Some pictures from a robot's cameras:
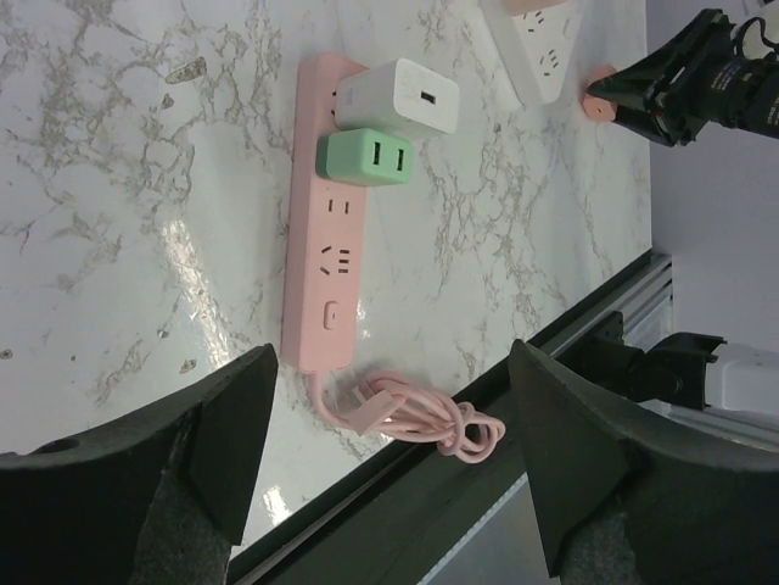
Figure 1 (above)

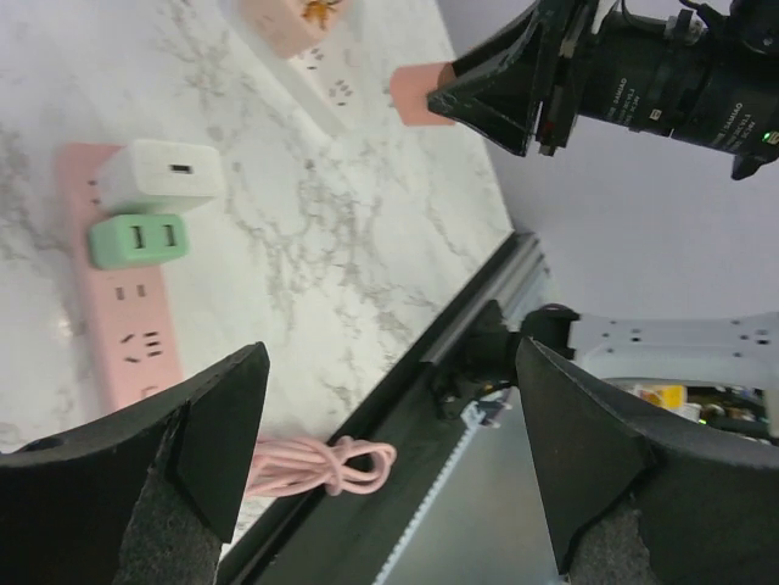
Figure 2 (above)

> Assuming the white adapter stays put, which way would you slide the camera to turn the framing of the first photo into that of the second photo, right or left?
Right.
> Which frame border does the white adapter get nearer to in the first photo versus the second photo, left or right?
Right.
